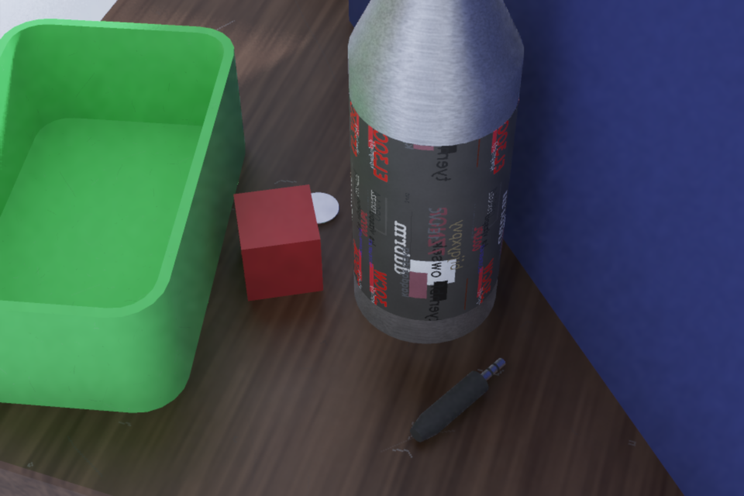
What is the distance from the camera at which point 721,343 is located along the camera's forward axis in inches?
14.26

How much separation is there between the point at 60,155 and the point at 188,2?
0.436 ft

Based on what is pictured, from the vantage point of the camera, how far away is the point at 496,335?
46.8 cm

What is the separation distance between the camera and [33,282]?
1.589ft

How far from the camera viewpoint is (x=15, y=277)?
48.6 cm

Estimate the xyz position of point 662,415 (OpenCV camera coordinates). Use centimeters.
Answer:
(10.5, 6.0, 41.5)

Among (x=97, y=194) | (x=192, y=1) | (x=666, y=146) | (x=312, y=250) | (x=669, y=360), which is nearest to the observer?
(x=666, y=146)

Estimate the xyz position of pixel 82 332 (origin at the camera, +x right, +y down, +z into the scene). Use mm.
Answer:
(-103, 30, 408)

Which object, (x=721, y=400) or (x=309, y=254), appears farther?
(x=309, y=254)

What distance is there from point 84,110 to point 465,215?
227 millimetres

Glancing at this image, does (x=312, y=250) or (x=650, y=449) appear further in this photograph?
(x=312, y=250)

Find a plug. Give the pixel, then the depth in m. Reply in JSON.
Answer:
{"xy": [453, 403], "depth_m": 0.434}

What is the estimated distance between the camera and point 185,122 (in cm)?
55.0

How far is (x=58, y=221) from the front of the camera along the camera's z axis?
508 mm

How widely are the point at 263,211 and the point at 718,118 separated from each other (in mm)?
205

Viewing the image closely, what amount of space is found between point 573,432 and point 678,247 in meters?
0.100

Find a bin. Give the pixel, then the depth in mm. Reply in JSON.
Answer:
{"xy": [111, 207], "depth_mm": 514}

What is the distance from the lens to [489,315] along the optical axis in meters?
0.475

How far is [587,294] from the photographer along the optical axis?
0.442 m
